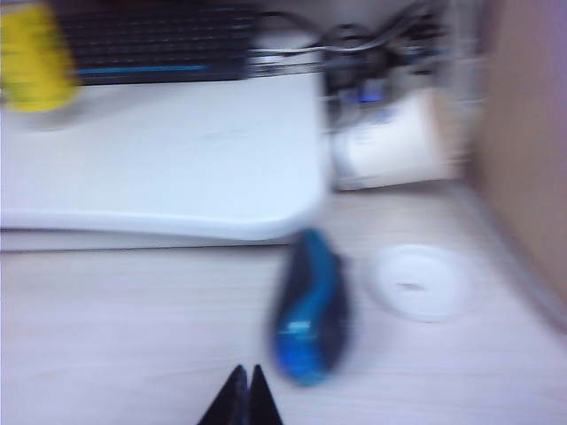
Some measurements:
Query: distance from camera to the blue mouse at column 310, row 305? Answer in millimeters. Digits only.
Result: 210
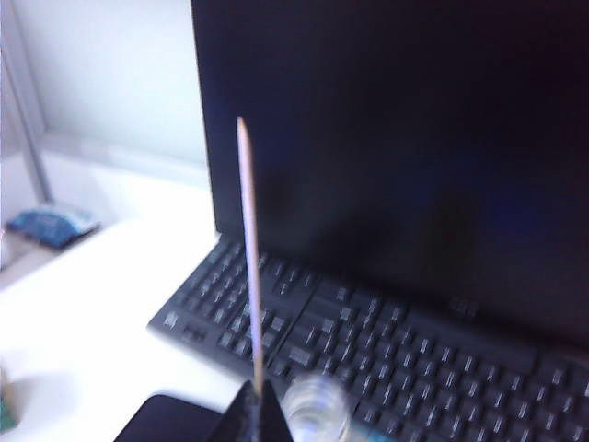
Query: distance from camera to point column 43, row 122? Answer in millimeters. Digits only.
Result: 705
